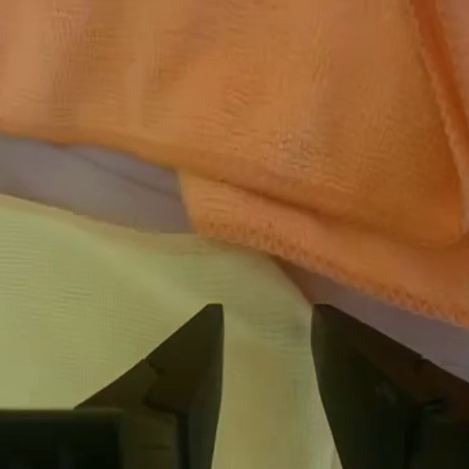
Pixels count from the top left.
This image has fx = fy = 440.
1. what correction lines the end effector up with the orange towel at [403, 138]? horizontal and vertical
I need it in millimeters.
Correction is 32 mm right and 43 mm up.
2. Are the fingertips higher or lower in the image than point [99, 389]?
In the image, the fingertips appear higher than point [99, 389].
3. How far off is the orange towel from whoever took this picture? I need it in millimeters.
Maybe 105 mm.
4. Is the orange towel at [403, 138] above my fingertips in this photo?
Yes.
